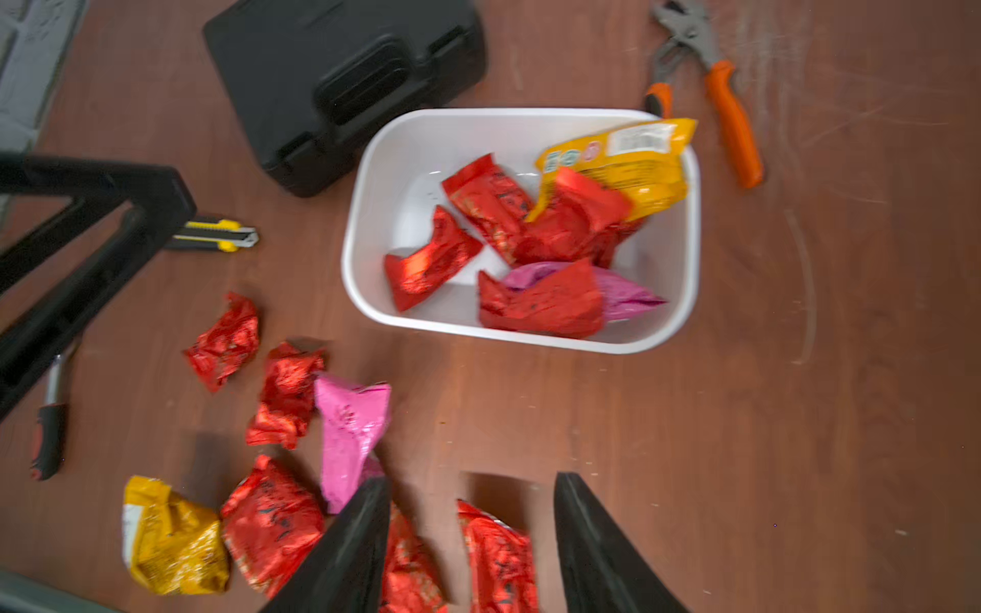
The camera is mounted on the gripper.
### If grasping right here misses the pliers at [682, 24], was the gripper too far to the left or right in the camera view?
left

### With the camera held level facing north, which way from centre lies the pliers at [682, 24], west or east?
east

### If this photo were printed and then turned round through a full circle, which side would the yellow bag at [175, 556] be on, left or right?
left

